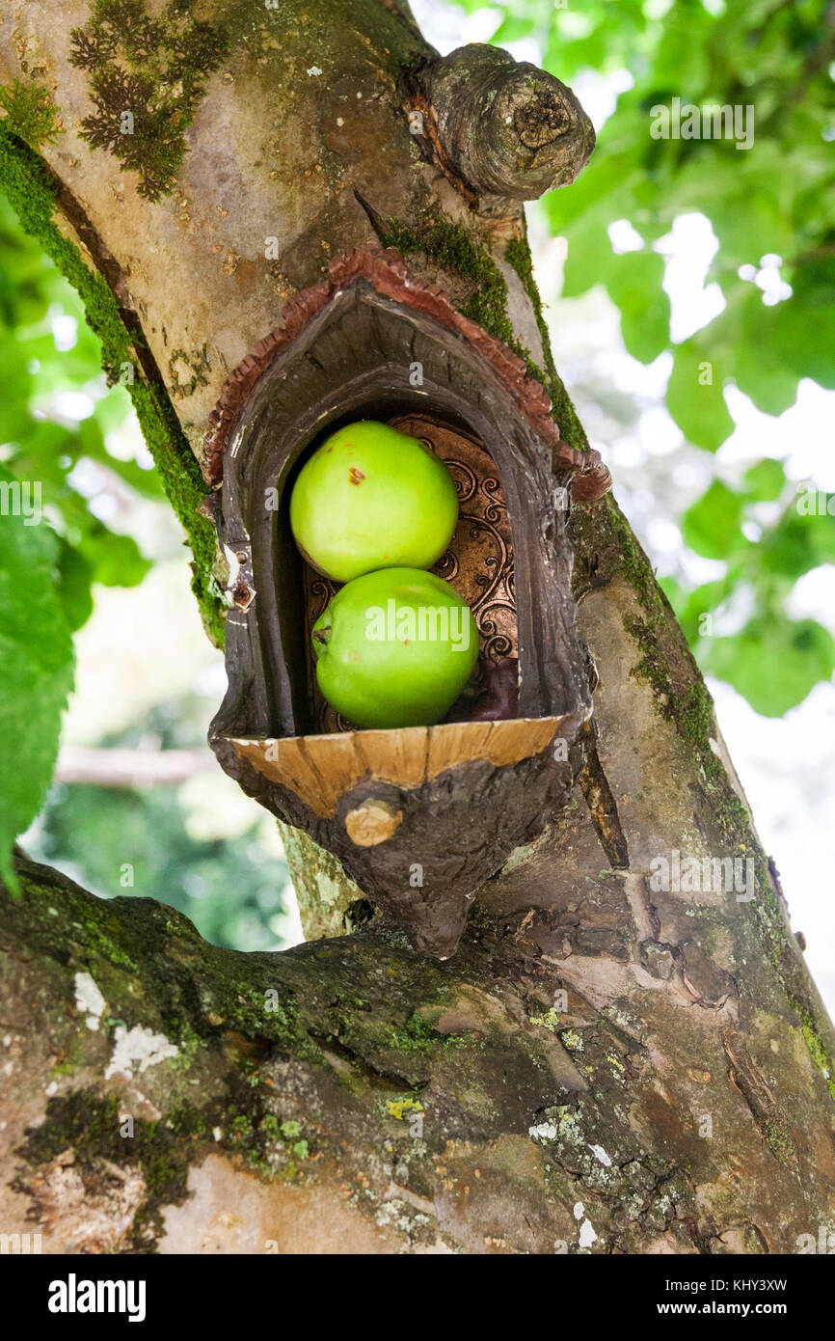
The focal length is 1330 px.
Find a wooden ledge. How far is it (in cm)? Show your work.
Pixel: (390, 755)
Edges: (256, 769), (553, 736)
Size in pixels = sqrt((553 - 256)**2 + (769 - 736)**2) = 299 px
Actual size ~ 10.8 cm
Distance from the camera = focal length * actual size / size in pixels = 1330 * 10.8 / 299 = 48.0 cm
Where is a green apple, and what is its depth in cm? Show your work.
Pixel: (373, 503)
Edges: (289, 514), (454, 491)
Size in pixels = sqrt((454 - 289)**2 + (514 - 491)**2) = 167 px
Actual size ~ 6.9 cm
Distance from the camera = focal length * actual size / size in pixels = 1330 * 6.9 / 167 = 55.0 cm
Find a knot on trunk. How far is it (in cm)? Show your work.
Pixel: (502, 123)
Edges: (422, 75), (580, 169)
Size in pixels = sqrt((580 - 422)**2 + (169 - 75)**2) = 184 px
Actual size ~ 7.5 cm
Distance from the camera = focal length * actual size / size in pixels = 1330 * 7.5 / 184 = 54.2 cm
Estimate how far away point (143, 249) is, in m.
0.582
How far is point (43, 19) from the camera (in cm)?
57.5
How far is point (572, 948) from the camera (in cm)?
58.1
